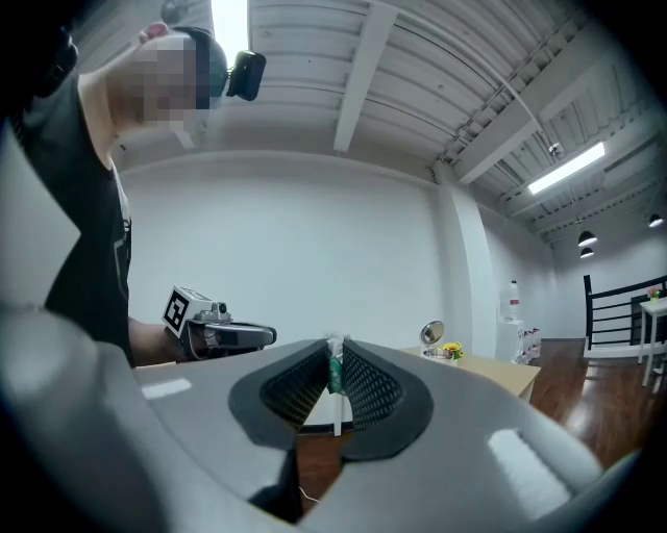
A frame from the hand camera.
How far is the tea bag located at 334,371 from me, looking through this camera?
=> The camera is 9.7 cm from the tea bag located at 334,371.
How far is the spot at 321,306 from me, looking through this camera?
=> The camera is 127.6 cm from the spot at 321,306.
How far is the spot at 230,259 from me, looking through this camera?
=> The camera is 122.7 cm from the spot at 230,259.
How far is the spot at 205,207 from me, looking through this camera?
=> The camera is 126.8 cm from the spot at 205,207.
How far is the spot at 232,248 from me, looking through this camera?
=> The camera is 124.8 cm from the spot at 232,248.
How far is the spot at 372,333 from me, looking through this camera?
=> The camera is 129.2 cm from the spot at 372,333.
